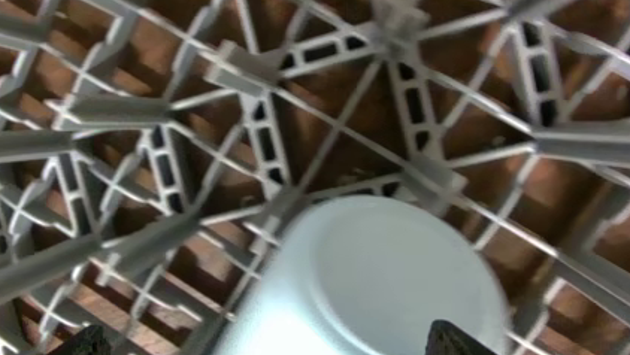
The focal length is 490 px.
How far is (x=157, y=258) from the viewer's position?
173mm

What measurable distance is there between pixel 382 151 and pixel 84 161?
5.59 inches

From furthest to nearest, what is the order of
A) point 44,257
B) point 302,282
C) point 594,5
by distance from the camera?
point 594,5 → point 44,257 → point 302,282

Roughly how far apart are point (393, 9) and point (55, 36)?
16.7cm

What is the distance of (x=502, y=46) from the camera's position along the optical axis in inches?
8.43

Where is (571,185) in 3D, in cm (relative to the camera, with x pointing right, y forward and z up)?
(11.1, 22.5, -0.4)

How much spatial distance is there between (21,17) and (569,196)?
0.852 feet

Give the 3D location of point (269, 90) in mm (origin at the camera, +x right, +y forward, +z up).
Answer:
(-21, 216, 39)

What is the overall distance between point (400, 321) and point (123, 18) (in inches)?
7.23

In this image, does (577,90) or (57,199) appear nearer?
(577,90)

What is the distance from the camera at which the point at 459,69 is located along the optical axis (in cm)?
21.9

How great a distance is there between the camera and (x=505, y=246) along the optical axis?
230mm

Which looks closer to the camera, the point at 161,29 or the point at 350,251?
the point at 350,251

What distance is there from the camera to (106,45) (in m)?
0.22

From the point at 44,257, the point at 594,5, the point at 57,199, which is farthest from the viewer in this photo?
the point at 57,199

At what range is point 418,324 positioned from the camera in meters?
0.11

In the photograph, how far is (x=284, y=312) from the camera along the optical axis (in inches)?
4.49

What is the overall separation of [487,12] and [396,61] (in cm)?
4.0

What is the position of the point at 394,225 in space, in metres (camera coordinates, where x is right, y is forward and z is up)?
(0.020, 0.130, -0.013)

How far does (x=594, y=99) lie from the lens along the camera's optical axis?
0.713 ft

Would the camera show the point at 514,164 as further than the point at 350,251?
Yes

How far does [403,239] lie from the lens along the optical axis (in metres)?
0.13

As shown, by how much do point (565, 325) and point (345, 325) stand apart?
16.7 cm
